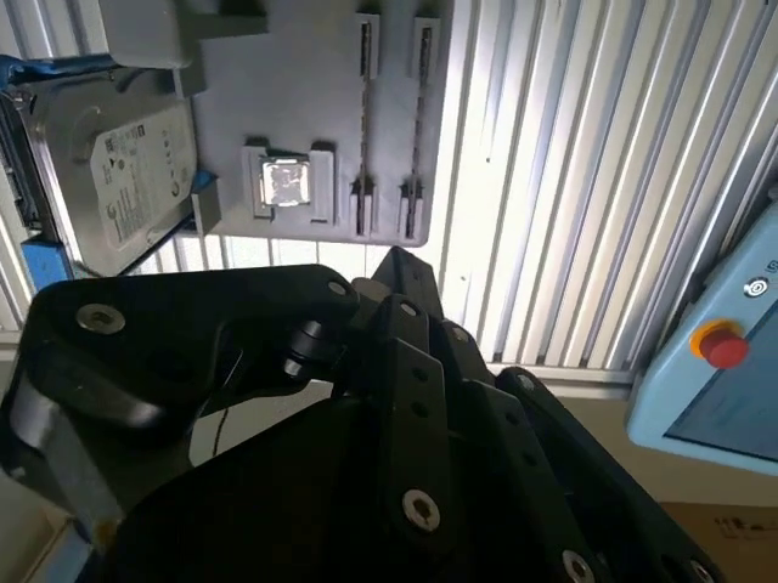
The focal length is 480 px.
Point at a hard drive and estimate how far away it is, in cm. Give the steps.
Location: (110, 134)
Endpoints: (97, 73), (131, 264)
Apparent size = √((131 - 97)² + (264 - 73)²) = 194 px
Physical size ≈ 9.9 cm
Depth = focal length · physical size / apparent size = 480 · 9.9 / 194 = 24.5 cm
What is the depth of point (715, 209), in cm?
36.2
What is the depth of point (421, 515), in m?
0.063
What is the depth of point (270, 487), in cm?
6.5
